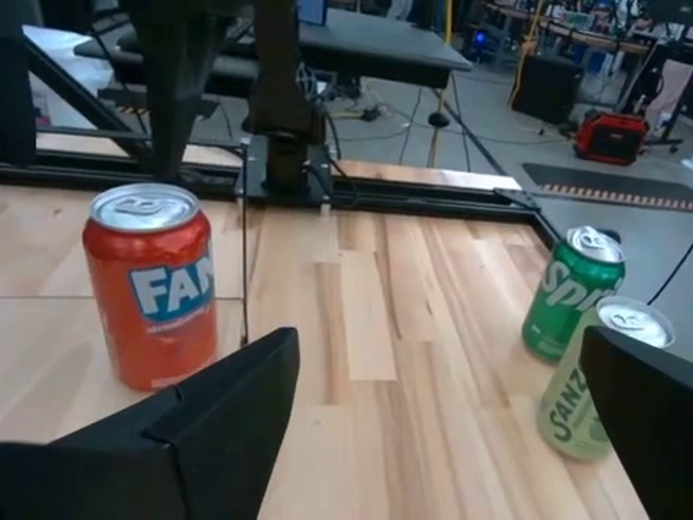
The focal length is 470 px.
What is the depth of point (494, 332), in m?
0.483
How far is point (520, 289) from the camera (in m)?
0.559
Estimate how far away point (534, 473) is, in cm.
35.3
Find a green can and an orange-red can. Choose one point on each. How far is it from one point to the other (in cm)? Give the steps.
Green can: pixel (583, 275), depth ≈ 39.8 cm
Orange-red can: pixel (147, 228), depth ≈ 24.4 cm
Difference across the image ≈ 28.9 cm
Depth difference = 39.8 - 24.4 = 15.4 cm
Total distance = sqrt(difference across the image^2 + depth difference^2) = sqrt(28.9^2 + 15.4^2) = 32.7 cm
